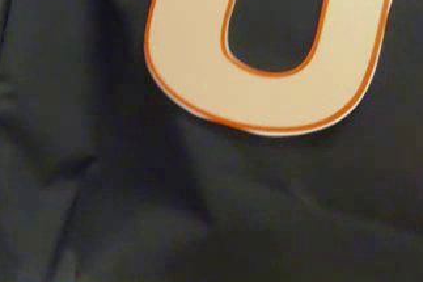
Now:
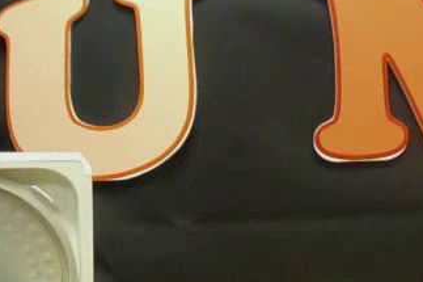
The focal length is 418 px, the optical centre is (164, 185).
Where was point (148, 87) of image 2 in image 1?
[322, 46]
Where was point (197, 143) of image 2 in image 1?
[352, 125]
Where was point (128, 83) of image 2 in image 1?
[301, 34]
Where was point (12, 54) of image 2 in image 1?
out of view
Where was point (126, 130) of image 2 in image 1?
[281, 83]
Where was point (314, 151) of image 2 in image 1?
out of view
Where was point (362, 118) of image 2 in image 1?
out of view
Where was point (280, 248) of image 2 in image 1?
[387, 257]
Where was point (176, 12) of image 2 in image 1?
out of view
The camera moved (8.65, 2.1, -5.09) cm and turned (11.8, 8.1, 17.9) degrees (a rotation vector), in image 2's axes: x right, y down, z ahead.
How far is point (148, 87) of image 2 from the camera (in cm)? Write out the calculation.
Match in image 1: (322, 46)
Lens distortion: too large to triangulate
Depth ≈ 51.3 cm
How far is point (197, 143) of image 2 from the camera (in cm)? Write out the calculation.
Match in image 1: (352, 125)
Lens distortion: too large to triangulate
Depth ≈ 50.4 cm
